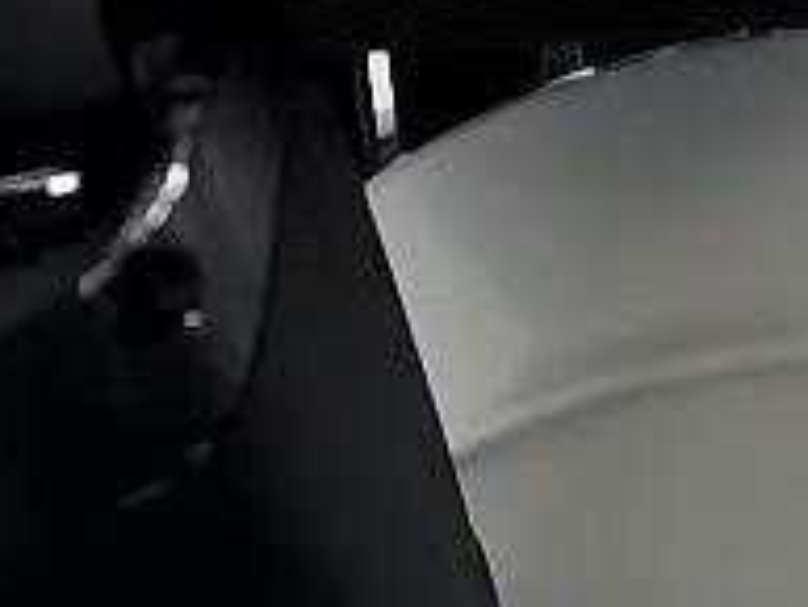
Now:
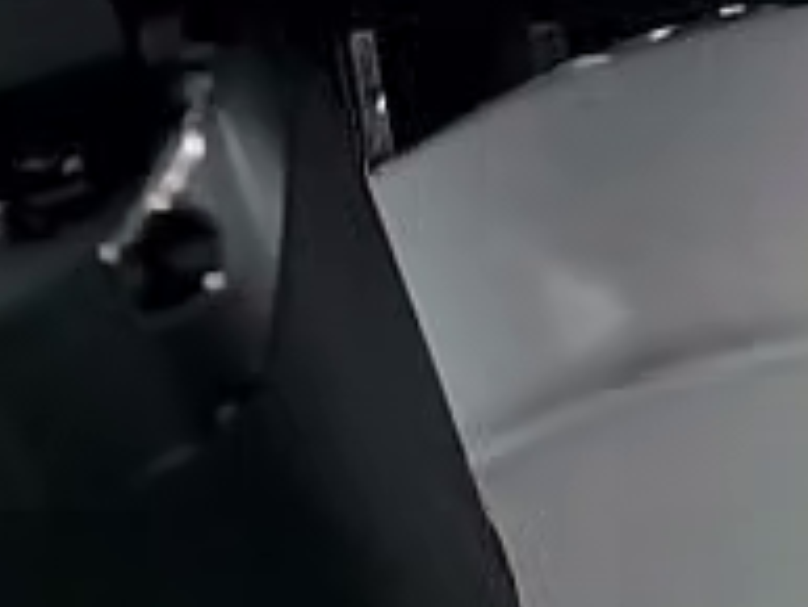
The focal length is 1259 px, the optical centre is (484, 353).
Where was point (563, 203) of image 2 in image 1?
moved
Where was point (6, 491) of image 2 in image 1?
on the gripper
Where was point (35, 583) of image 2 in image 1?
on the gripper
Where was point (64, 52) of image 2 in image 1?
on the gripper
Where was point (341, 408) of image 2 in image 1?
on the gripper
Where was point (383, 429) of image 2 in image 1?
on the gripper
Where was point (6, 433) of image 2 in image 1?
on the gripper
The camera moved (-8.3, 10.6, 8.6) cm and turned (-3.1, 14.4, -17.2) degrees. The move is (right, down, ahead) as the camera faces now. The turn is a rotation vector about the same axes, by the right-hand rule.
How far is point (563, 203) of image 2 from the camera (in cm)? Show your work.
Same point in image 1: it moved, so can't triangulate
Estimated depth ≈ 10.2 cm
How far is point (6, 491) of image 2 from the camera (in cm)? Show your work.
Same point in image 1: it moves with the camera, so can't triangulate
Estimated depth ≈ 6.2 cm
